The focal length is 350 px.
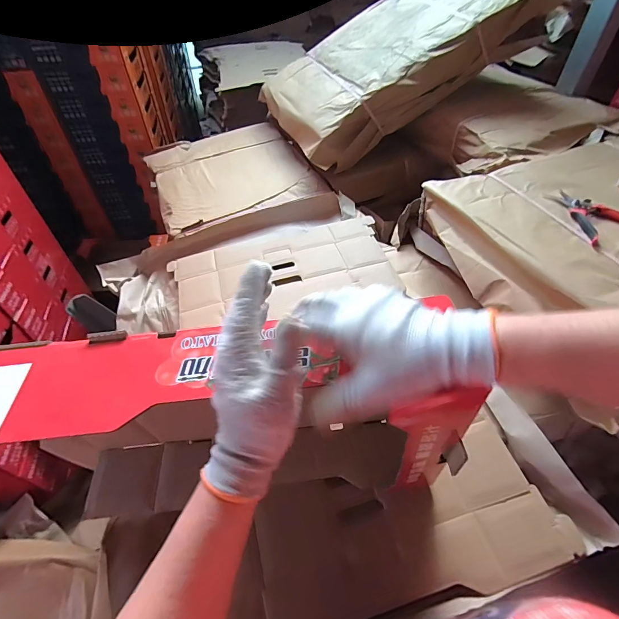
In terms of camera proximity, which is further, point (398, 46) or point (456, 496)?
point (398, 46)

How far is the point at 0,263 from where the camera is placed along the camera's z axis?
887 mm

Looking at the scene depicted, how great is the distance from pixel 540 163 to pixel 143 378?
0.93 meters

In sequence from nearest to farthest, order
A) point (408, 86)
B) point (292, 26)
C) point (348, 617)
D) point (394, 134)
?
point (348, 617) → point (408, 86) → point (394, 134) → point (292, 26)

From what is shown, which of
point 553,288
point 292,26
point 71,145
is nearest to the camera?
point 553,288

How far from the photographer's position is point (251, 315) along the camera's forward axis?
258 mm

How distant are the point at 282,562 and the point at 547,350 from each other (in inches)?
16.91

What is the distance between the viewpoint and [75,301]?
1.06 m

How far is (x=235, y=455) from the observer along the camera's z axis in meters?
0.25

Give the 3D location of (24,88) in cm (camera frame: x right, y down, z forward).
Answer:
(-98.3, -76.5, 119.1)

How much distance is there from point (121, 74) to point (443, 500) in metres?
1.53

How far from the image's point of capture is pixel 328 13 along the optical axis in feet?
6.83

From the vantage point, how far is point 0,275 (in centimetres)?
87.5

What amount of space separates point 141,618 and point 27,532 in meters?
0.94

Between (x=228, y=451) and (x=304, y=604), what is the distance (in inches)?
13.04

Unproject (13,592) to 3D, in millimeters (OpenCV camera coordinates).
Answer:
(-636, 604, 806)

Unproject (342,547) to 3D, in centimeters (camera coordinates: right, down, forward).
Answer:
(4.3, 30.8, 48.0)

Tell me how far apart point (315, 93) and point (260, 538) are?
1139 mm

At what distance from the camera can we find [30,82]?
1.18 meters

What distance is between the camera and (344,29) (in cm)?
119.5

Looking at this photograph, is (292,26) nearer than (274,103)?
No

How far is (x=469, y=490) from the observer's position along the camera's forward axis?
512 millimetres
